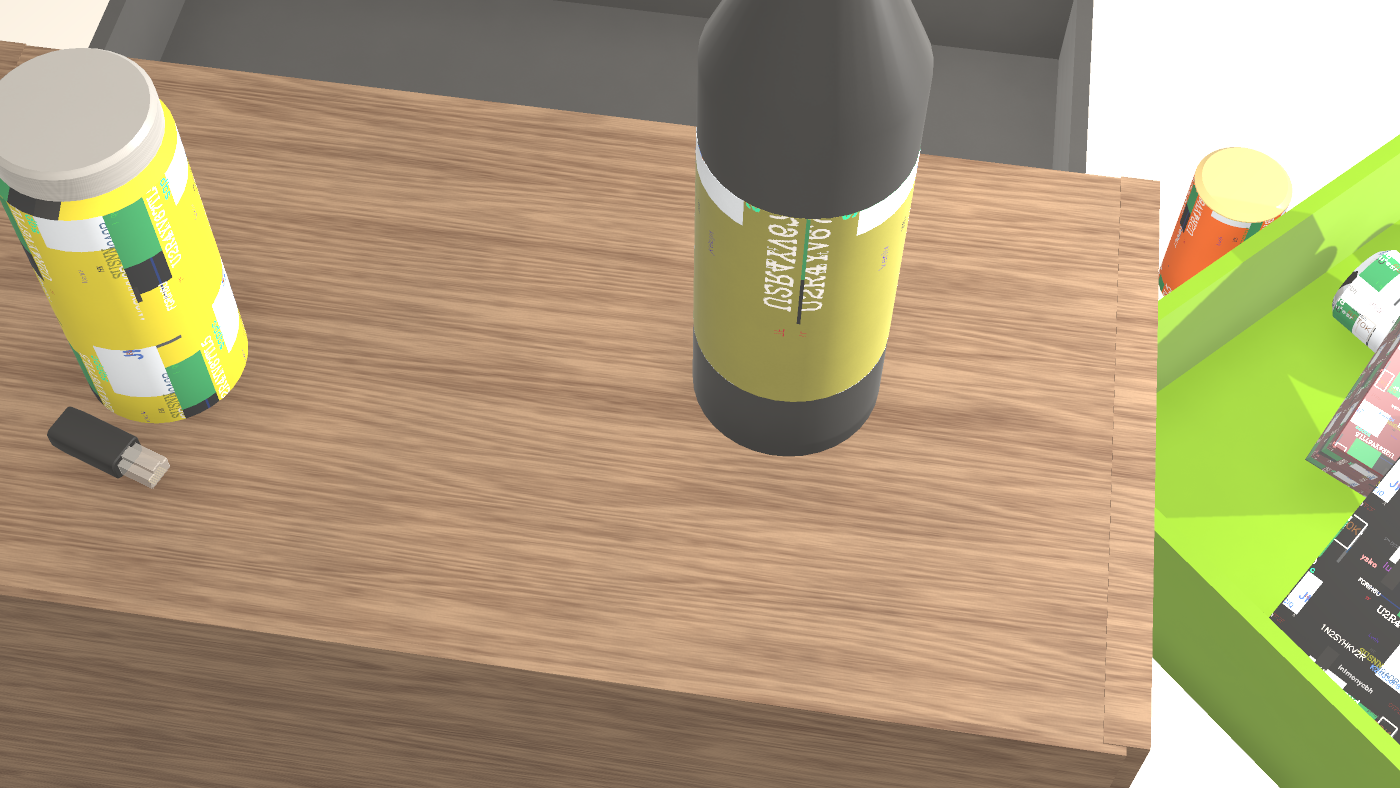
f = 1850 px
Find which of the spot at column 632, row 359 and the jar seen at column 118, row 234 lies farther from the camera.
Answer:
The spot at column 632, row 359.
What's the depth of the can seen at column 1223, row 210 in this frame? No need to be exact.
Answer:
Approx. 4 feet.
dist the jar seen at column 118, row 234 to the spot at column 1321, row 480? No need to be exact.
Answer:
Approx. 3 feet.
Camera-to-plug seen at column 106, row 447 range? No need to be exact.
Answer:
Approx. 2 feet.
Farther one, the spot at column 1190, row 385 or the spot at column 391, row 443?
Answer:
The spot at column 1190, row 385.
